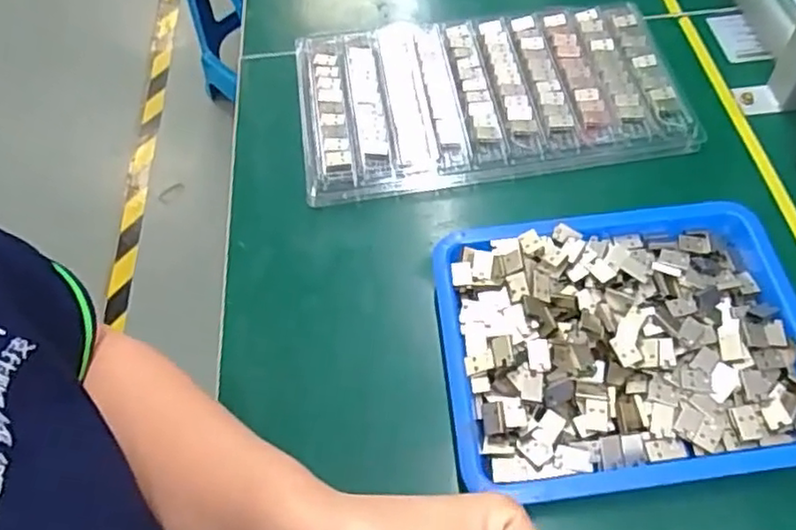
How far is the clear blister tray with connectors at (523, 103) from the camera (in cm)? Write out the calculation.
Opposite edges: (301, 124), (672, 75)
Actual size: about 29.9 cm
Apparent size = sqrt((672 - 301)^2 + (124 - 75)^2) = 374 px
Focal length: about 650 px
Distance from the camera = focal length * actual size / apparent size = 650 * 29.9 / 374 = 52.0 cm
